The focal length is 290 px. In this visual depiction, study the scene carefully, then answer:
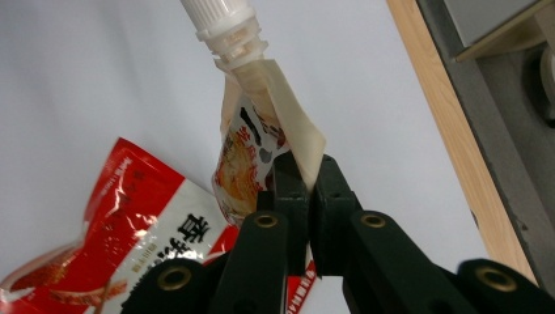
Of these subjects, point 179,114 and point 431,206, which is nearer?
point 179,114

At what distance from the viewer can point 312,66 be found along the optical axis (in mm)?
354

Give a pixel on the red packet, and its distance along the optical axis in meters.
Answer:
(123,216), 0.230 meters

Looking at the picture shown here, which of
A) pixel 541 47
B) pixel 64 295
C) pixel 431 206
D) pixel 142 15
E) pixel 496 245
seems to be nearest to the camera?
pixel 64 295

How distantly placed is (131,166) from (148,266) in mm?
86

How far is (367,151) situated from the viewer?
346mm

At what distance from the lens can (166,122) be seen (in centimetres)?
28.3

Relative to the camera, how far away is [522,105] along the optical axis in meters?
1.42

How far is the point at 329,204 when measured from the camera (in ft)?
0.25

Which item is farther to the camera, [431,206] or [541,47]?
[541,47]

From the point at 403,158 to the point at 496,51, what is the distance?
1.50 metres

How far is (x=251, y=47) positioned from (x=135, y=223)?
0.20m

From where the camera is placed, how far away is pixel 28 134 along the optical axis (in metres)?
0.24

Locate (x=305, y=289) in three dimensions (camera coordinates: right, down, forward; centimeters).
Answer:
(2.7, 12.7, 27.1)

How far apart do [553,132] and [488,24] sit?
708 mm

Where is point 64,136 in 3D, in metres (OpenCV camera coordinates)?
(-0.190, -0.018, 0.253)

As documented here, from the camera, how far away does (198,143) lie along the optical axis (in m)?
0.29

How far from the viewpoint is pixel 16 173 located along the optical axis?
236mm
